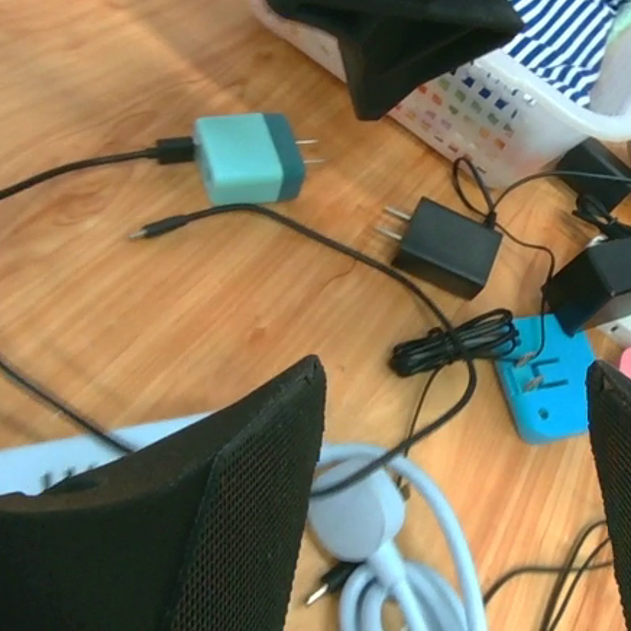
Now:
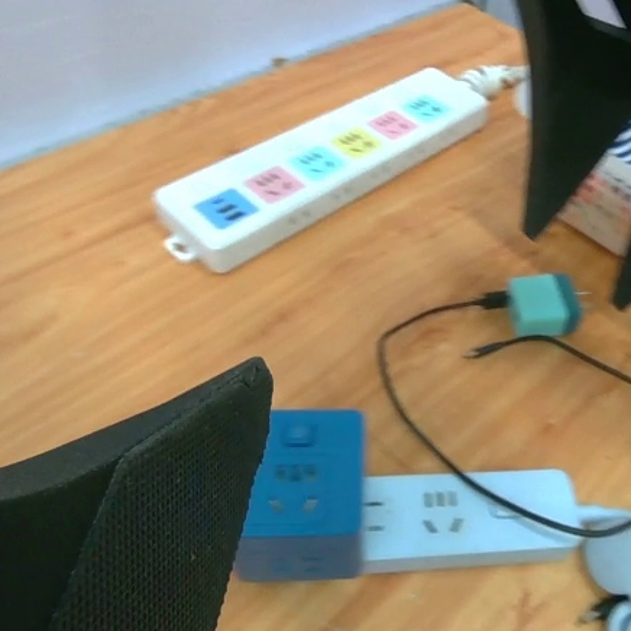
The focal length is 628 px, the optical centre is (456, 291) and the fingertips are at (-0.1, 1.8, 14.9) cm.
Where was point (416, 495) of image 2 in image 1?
[29, 480]
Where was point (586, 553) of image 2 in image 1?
[312, 514]
